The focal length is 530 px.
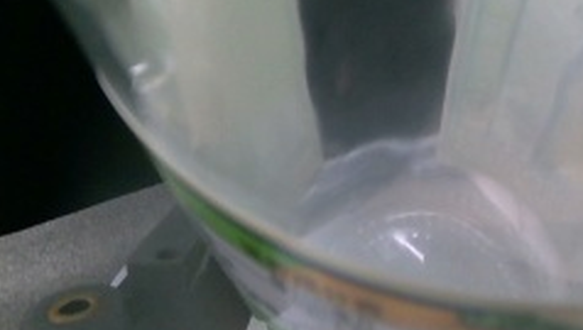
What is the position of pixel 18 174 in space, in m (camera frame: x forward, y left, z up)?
(1.285, 0.590, -0.021)

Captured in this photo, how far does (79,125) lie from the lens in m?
1.230

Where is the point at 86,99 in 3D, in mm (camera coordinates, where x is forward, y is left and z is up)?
(1184, 414, 137)

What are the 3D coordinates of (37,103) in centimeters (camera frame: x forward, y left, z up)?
(116.8, 50.1, 12.4)

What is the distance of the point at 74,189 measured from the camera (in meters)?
1.354

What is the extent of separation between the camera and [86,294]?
0.245ft

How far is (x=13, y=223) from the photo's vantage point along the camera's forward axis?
1.388 meters

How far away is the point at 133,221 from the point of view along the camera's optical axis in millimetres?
1629

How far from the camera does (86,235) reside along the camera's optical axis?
1630mm

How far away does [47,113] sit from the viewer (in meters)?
1.188

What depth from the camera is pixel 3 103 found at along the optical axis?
115.1 cm

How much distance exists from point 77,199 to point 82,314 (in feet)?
4.569

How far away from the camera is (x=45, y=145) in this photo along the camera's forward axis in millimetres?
1244

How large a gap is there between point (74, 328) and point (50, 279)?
5.261 ft
